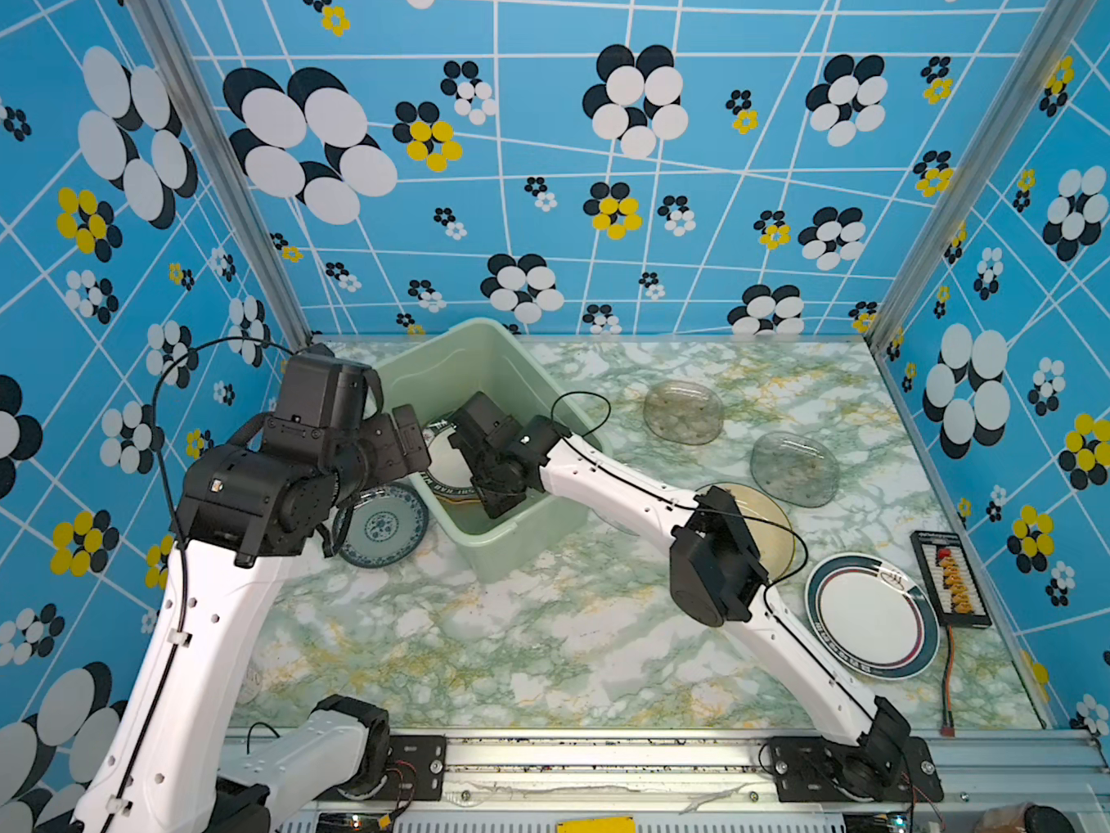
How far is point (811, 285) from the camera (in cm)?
116.7
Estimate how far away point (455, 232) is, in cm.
108.6
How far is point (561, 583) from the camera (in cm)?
91.1
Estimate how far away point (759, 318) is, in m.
1.23
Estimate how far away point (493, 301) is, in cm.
120.5
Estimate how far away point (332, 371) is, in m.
0.46
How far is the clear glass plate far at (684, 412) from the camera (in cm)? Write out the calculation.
Edge pixels: (642, 412), (725, 412)
Real span ≈ 15.3 cm
Apparent span = 725 − 642 = 83 px
Focal length ≈ 600 px
Depth = focal length × real span / apparent span = 600 × 15.3 / 83 = 110.6 cm
